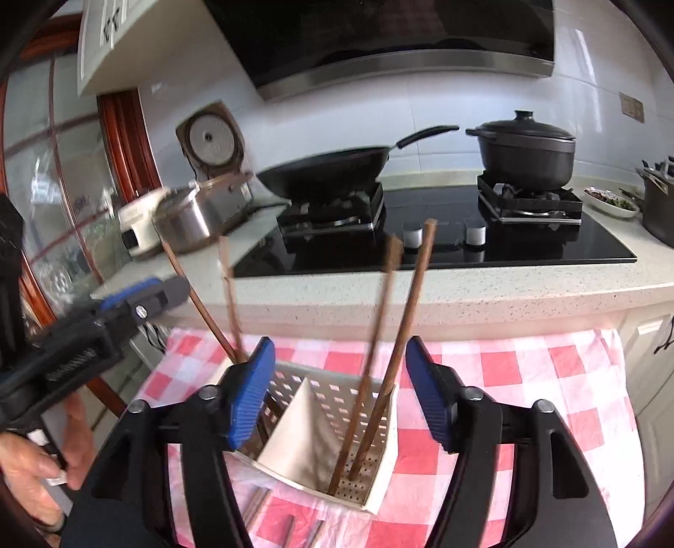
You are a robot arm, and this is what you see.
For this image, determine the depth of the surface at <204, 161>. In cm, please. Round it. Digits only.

82

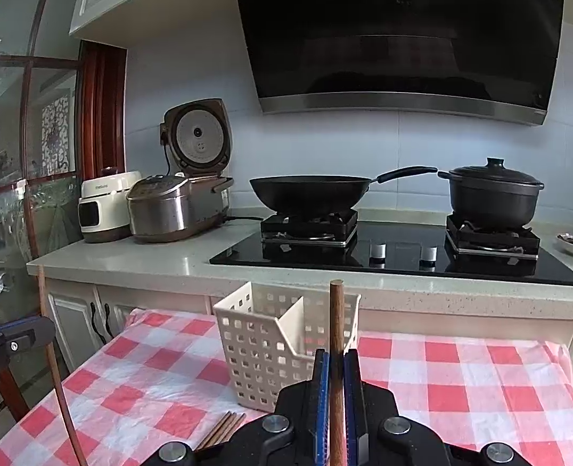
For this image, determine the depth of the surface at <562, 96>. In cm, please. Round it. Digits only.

77

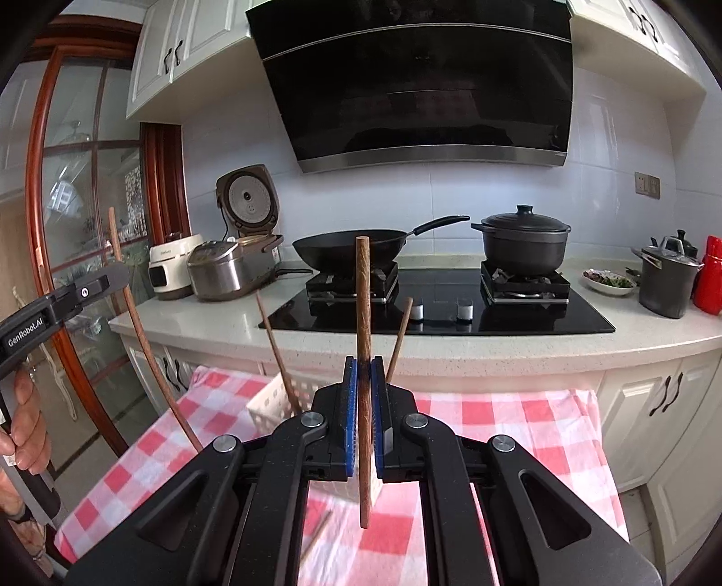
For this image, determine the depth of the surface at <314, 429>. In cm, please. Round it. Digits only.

8

